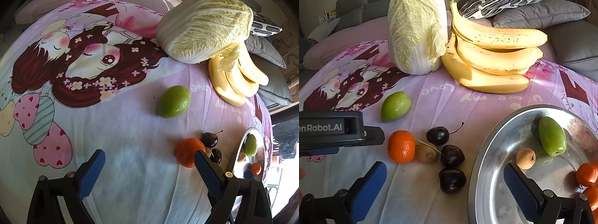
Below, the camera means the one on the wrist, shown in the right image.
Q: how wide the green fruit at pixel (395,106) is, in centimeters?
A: Around 5.2 cm
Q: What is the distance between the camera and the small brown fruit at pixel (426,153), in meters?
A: Around 0.161 m
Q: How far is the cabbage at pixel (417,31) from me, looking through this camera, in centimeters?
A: Around 18.0 cm
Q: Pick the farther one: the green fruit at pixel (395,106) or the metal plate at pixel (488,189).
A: The green fruit
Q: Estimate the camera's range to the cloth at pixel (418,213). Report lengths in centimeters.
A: Around 13.2 cm
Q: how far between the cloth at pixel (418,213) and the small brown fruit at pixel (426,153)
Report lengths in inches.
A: Around 2.8 in
